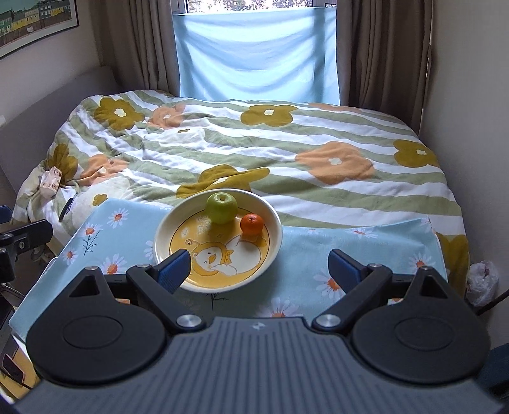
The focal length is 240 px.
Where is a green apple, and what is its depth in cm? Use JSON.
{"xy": [222, 208], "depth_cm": 37.4}
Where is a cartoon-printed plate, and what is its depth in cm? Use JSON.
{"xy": [165, 236], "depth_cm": 36.8}
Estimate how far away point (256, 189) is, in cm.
72.7
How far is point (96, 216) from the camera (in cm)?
43.4
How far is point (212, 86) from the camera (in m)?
1.561
